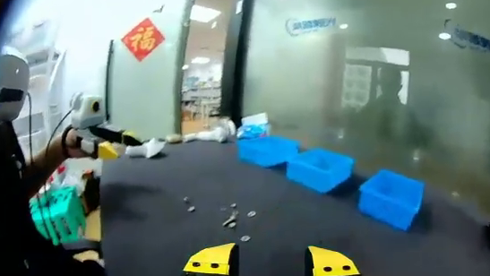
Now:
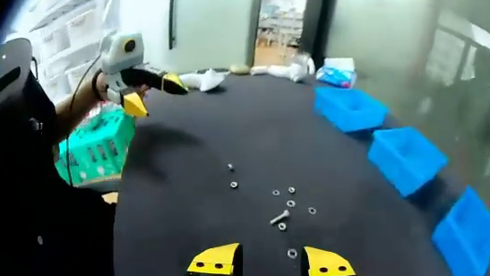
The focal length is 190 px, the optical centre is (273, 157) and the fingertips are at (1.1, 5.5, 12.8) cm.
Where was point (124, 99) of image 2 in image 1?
[99, 146]
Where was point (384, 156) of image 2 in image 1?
[300, 171]
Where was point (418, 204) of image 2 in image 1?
[340, 196]
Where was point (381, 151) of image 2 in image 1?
[296, 169]
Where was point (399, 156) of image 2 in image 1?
[314, 167]
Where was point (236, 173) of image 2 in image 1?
[191, 203]
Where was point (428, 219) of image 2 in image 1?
[351, 202]
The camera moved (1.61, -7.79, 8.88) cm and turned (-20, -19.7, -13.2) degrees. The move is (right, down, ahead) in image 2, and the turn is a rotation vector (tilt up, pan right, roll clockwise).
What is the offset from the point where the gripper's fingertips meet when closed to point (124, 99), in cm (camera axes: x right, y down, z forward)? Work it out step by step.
In image 1: (99, 146)
Lens distortion: too large to triangulate
Depth ≈ 19.4 cm
Right of the camera ≈ -20.5 cm
Down from the camera ≈ -8.1 cm
Offset = (right, down, depth) − fingertips = (-20.5, -8.1, 19.4) − (1.1, 5.5, 12.8) = (-21.6, -13.6, 6.6) cm
Between the fingers? no
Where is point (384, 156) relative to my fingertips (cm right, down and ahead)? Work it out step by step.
In image 1: (300, 171)
Lens distortion: noticeable, but triangulation still works here
Corrected for the turn = (300, 171) rotated by (20, 19.7, 13.2) degrees = (379, 116)
Shift in y = 116 − 156 = -40 px
Pixels from centre = 116 − 157 = -41 px
Depth = (focal length × move down − pixels from centre × move ahead) / shift = (190 × (-7.79) − (-41) × 8.88) / (-40) = (-1480.1 − (-364.08)) / (-40) = -1116.02 / (-40) = 27.9 cm
Right of the camera ≈ 18.6 cm
Down from the camera ≈ -0.2 cm
Offset = (right, down, depth) − fingertips = (18.6, -0.2, 27.9) − (1.1, 5.5, 12.8) = (17.5, -5.7, 15.1) cm
Between the fingers? no
